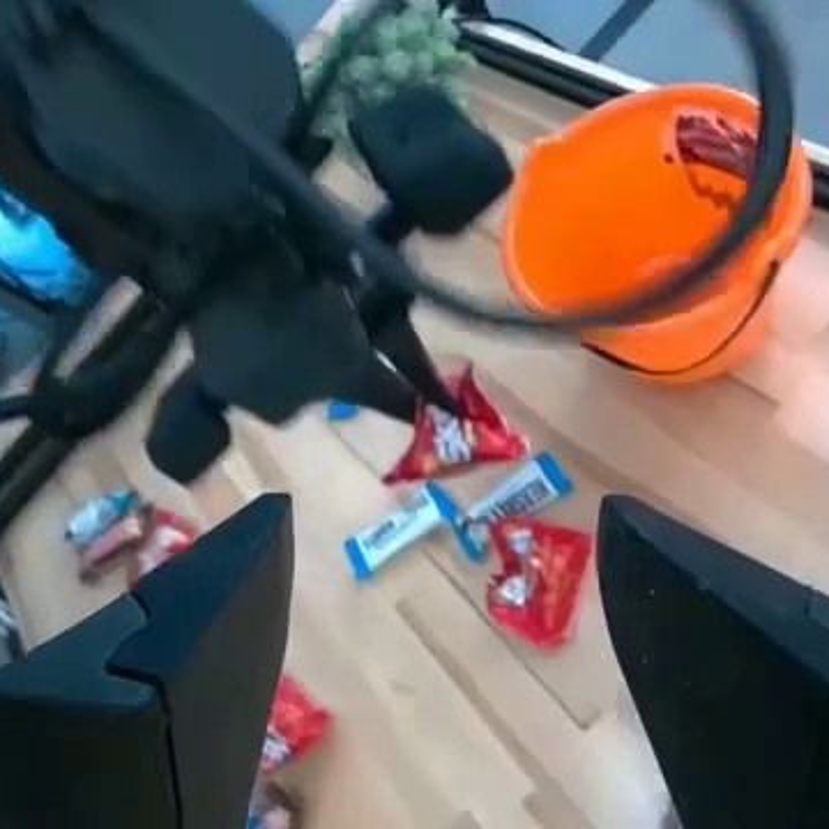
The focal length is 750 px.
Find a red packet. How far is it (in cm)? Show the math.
Position in the image: (542, 549)
Edge pixels: (518, 633), (546, 523)
Size in the image = sqrt((546 - 518)^2 + (633 - 523)^2) = 114 px
Real size ≈ 7.3 cm
Depth = focal length * real size / size in the image = 750 * 7.3 / 114 = 48.0 cm
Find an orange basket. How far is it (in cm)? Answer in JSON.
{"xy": [629, 187], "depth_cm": 49.4}
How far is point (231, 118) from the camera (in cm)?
19.1
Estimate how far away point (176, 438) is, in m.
0.308
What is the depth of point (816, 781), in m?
0.064
